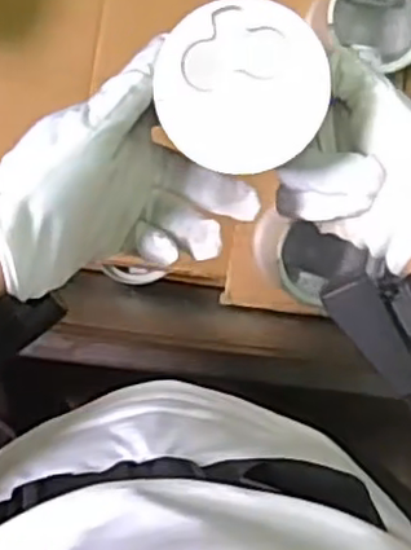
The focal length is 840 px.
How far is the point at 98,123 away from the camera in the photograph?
0.39 m

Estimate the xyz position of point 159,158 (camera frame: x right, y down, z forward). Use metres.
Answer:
(-0.025, -0.064, 0.455)

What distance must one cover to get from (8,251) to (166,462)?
12.0 cm

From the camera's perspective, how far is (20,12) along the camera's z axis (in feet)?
2.29

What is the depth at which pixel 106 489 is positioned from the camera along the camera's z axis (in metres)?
0.35

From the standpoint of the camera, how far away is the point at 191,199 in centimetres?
44.8

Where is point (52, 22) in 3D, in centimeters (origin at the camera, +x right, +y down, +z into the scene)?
(-13.2, -21.7, 70.3)

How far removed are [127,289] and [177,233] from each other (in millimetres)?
331

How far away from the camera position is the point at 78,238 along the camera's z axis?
0.41 m

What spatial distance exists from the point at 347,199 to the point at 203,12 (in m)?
0.13

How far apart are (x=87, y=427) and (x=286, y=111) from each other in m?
0.19

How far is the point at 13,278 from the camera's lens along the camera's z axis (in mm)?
379

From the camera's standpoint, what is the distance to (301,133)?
0.41m

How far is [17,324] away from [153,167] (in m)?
0.12

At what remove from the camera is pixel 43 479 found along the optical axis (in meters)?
0.39

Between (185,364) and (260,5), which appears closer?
(260,5)

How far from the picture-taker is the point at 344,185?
454 mm

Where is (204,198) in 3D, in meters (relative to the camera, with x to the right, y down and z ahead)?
(-0.001, -0.041, 0.446)

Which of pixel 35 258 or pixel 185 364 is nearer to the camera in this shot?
pixel 35 258

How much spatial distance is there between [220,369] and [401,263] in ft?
0.60
